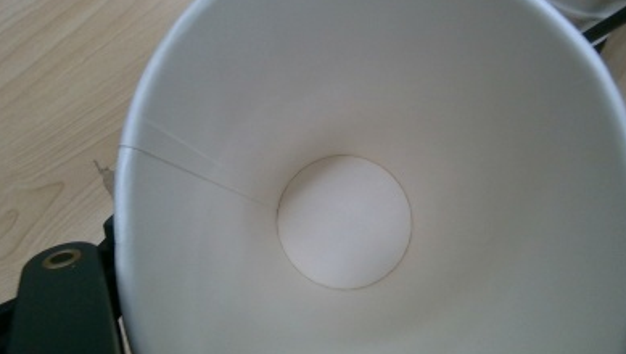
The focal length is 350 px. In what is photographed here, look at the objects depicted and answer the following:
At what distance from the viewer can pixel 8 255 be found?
0.563ft

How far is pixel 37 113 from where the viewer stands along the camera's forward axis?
7.40 inches

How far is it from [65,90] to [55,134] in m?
0.026

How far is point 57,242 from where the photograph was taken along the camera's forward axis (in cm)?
17.5

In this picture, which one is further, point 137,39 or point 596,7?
point 137,39

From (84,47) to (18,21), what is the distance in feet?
0.138

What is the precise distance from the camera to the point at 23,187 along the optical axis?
179 mm

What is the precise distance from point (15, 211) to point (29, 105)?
59 mm

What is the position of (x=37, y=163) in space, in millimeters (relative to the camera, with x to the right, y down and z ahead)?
(-146, -7, 182)

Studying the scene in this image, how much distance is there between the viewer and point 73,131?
187 millimetres

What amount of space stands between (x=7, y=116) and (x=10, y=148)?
19 mm

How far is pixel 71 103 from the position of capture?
191 mm

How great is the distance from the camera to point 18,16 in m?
0.199

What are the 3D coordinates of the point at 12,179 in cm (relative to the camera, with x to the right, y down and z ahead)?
(-15.7, 0.1, 17.9)

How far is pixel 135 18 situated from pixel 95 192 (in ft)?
0.347

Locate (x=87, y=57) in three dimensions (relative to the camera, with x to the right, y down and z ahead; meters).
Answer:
(-0.130, -0.069, 0.197)

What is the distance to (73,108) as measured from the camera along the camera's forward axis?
19.0 centimetres

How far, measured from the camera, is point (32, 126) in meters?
0.186

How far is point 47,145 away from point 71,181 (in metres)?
0.025

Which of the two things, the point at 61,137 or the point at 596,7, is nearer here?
the point at 596,7
